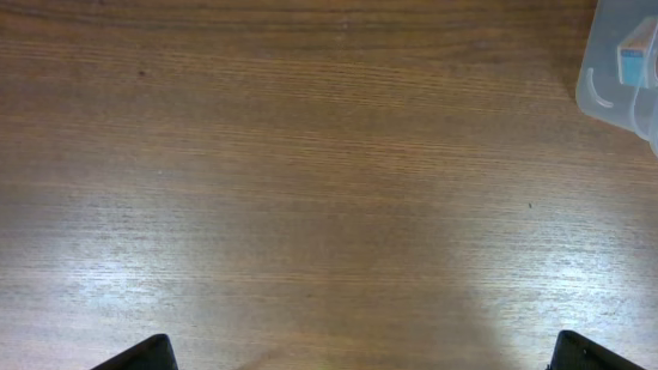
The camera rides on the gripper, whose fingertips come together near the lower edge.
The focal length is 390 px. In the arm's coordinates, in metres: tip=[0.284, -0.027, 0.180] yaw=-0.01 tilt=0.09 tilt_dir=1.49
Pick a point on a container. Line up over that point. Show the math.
Container: at (651, 35)
Where the gripper would land: (365, 167)
Error right in the picture: about 0.136 m
Error up in the picture: about 0.081 m
Picture right, in the arm's axes = (cos(yaw), sin(yaw)) = (cos(-0.01), sin(-0.01)) = (1.000, -0.010)
Picture up, in the arm's axes = (-sin(yaw), cos(yaw)) = (0.010, 1.000)
Move = error right * picture right + error up * picture up = 0.136 * (1.000, -0.010) + 0.081 * (0.010, 1.000) = (0.137, 0.080) m
Target = tip + move = (0.284, -0.027) + (0.137, 0.080) = (0.421, 0.053) m
Distance to move = sqrt(0.137^2 + 0.080^2) = 0.159 m
Lined up already (within 0.02 m)? 0.159 >= 0.02, so no
